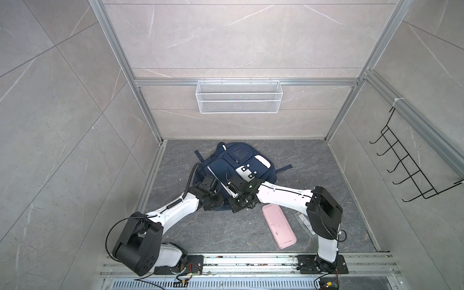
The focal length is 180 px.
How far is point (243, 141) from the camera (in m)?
1.227
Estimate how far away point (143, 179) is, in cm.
108.3
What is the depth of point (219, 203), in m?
0.784
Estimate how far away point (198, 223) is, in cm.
86.5
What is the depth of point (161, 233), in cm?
43.6
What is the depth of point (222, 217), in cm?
88.6
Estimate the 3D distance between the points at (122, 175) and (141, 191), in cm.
20.4
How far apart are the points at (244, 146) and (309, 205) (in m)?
0.672
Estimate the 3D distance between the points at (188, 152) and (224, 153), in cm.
25.4
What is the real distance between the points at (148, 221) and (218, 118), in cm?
80.0
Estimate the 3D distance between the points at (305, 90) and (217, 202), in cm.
77.4
